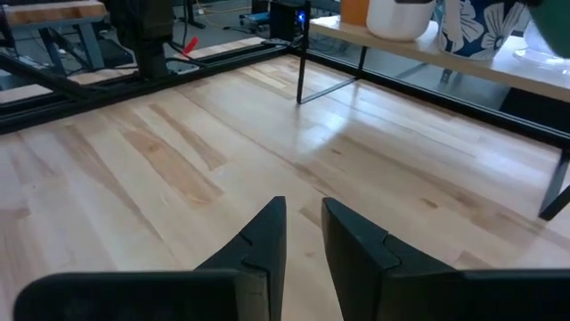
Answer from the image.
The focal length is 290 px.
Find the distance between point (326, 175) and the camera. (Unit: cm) approximately 38.8cm
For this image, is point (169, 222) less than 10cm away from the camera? no
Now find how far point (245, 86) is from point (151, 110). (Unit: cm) approximately 19.3cm
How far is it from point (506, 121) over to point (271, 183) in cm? approximately 43.7cm
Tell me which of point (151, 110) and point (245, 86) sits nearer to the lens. point (151, 110)
